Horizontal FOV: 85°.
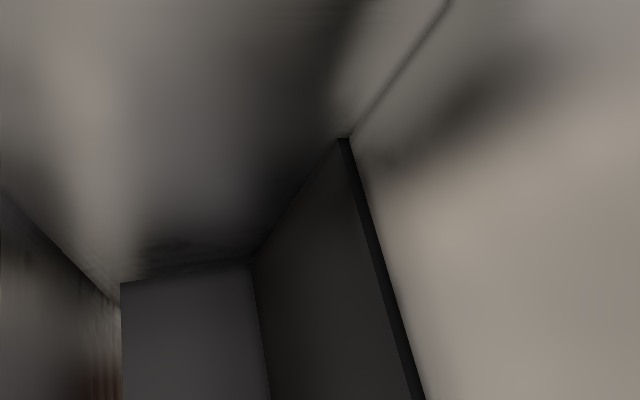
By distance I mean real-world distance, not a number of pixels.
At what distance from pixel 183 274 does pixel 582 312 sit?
1.813 feet

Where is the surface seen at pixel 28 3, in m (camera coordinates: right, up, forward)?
(-0.110, 0.074, 0.133)

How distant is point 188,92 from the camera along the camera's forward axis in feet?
0.642

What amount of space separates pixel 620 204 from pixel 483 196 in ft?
0.181

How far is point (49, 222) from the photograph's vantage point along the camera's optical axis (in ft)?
0.989

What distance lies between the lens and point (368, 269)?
251mm

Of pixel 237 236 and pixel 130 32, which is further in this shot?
pixel 237 236

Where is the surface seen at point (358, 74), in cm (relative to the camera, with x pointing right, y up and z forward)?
(2.3, 7.7, 21.5)

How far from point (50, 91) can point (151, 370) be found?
461 mm

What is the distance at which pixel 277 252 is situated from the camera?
1.496ft

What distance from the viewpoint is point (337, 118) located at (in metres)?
0.254

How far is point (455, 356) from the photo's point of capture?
0.193m

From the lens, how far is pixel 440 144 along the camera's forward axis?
0.628ft

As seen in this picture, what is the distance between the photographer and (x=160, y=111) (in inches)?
8.07

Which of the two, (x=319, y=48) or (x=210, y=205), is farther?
(x=210, y=205)

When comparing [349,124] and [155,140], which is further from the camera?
[349,124]

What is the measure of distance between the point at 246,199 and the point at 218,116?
5.58 inches

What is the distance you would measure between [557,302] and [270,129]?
0.191 meters

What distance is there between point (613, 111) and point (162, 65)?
189mm

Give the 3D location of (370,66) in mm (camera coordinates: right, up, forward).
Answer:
(30, 80, 210)

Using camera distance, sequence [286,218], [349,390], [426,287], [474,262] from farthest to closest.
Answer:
[286,218]
[349,390]
[426,287]
[474,262]

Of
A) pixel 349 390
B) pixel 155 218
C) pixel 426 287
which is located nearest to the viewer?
pixel 426 287

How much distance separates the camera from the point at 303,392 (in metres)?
0.402
